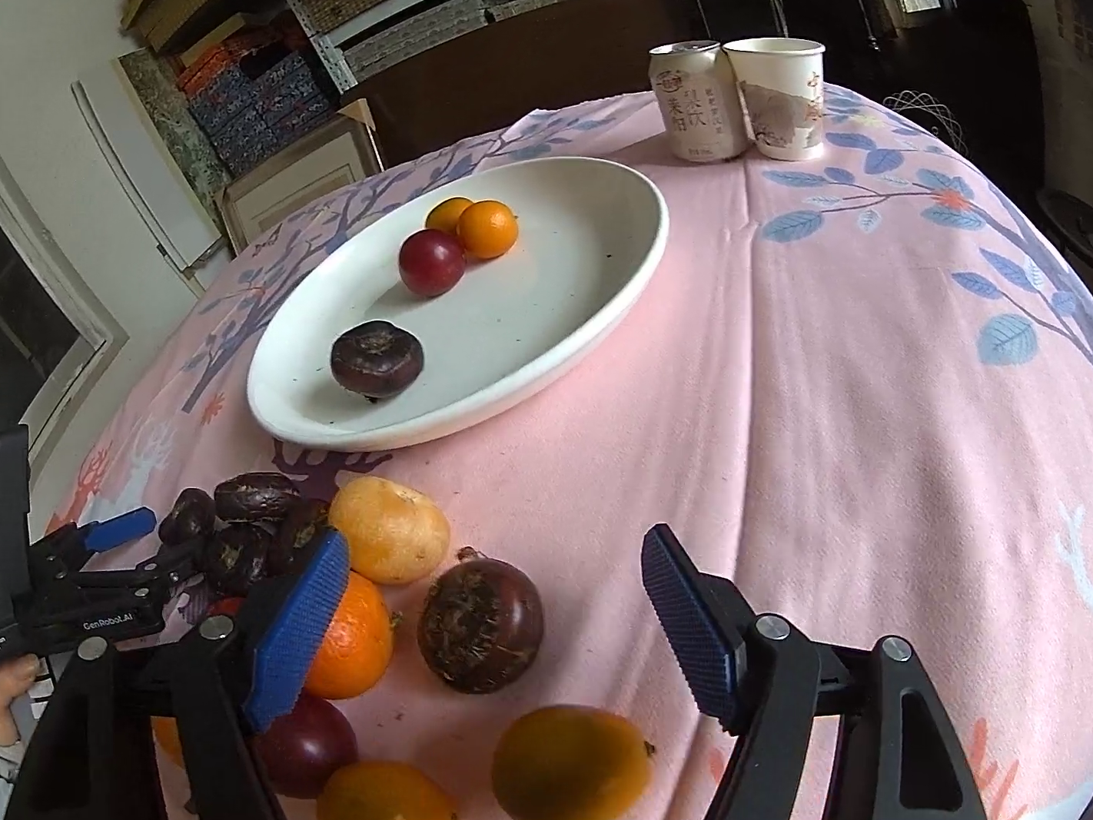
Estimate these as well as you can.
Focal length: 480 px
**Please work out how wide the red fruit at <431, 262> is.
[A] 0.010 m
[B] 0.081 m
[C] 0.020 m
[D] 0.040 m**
D

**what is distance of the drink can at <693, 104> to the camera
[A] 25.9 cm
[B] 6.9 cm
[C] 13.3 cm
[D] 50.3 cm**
A

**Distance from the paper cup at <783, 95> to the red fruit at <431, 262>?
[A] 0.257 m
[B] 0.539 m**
A

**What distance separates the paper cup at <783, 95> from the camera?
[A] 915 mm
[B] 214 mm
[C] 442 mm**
B

